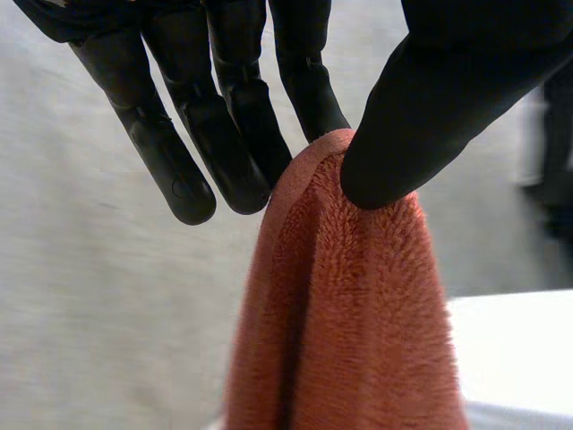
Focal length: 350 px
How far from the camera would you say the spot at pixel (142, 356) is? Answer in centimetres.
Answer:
I'd say 58.5 centimetres.
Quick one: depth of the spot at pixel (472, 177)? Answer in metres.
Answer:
Its depth is about 1.319 metres.
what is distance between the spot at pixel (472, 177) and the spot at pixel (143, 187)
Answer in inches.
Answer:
I'd say 46.3 inches.
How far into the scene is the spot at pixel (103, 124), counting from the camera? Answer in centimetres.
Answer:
Approximately 64.5 centimetres.
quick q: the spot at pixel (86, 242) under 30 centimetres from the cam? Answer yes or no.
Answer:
No.
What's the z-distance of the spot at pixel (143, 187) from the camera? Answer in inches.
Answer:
Estimated at 25.8 inches.
